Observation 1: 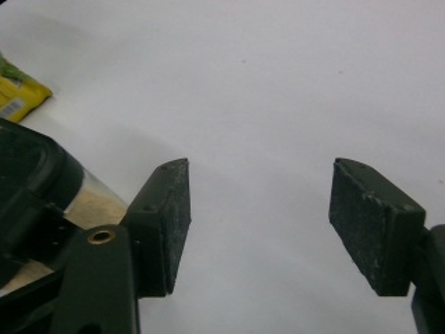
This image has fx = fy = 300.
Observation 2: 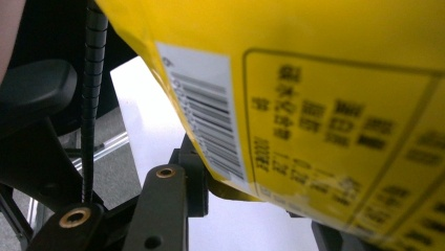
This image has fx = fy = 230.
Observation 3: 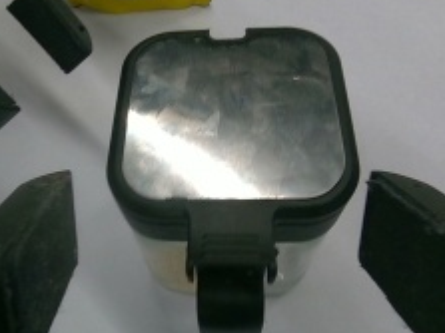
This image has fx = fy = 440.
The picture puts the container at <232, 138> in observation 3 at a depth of 0.130 m.
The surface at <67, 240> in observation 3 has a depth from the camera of 0.089 m.
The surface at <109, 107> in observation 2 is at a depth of 1.148 m.
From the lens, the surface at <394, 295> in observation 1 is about 0.072 m away.
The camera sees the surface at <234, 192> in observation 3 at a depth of 0.121 m.
